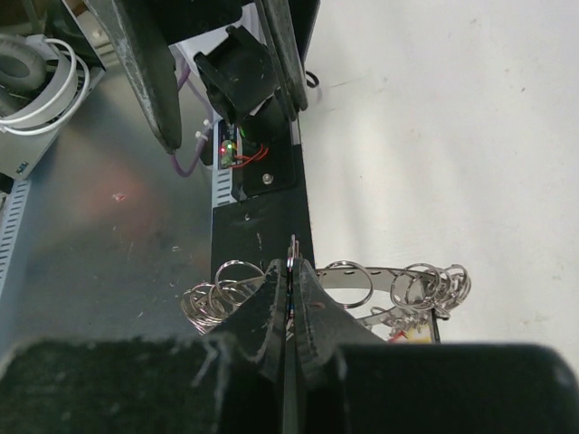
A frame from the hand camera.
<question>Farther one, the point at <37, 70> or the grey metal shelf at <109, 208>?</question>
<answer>the point at <37, 70></answer>
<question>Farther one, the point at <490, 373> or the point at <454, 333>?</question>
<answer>the point at <454, 333></answer>
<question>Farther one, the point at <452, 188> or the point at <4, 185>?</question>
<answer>the point at <4, 185></answer>
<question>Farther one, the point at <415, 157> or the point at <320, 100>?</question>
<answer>the point at <320, 100></answer>
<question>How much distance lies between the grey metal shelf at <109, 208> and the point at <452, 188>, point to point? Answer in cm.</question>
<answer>46.1 centimetres</answer>
